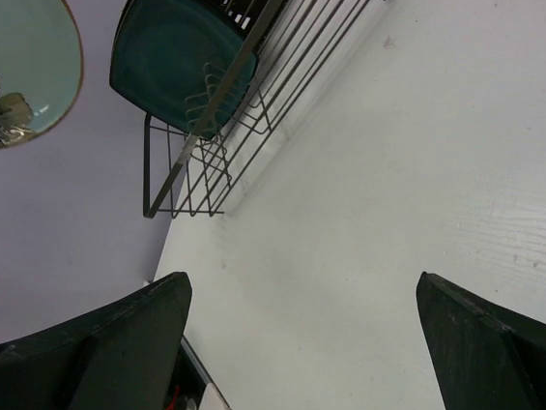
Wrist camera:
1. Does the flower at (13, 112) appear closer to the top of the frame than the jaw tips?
yes
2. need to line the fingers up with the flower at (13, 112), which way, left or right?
left
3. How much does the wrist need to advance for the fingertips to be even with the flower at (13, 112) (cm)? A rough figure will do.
approximately 23 centimeters
